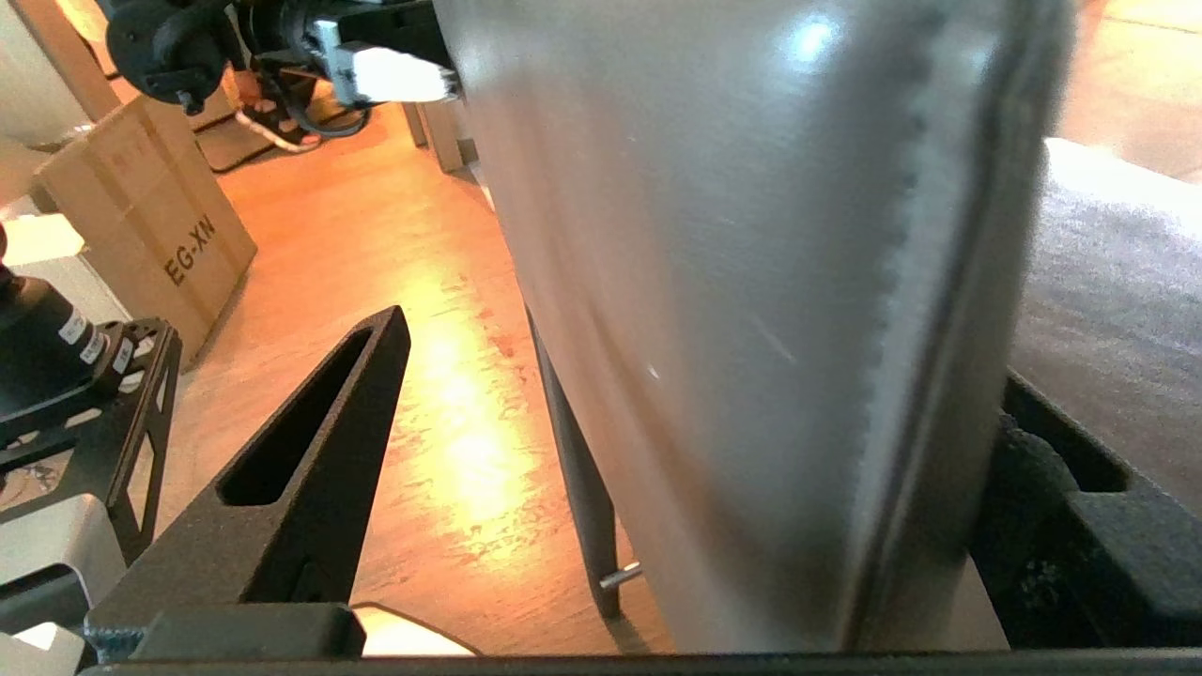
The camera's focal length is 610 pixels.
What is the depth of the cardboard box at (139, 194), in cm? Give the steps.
Actual span: about 46.0 cm
Opposite edges: (88, 132), (232, 306)
Span in pixels = sqrt((232 - 88)^2 + (306 - 132)^2) = 226 px
Depth = focal length * actual span / span in pixels = 610 * 46.0 / 226 = 124.2 cm
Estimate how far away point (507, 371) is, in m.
1.18
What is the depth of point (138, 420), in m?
0.45
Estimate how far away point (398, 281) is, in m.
1.45
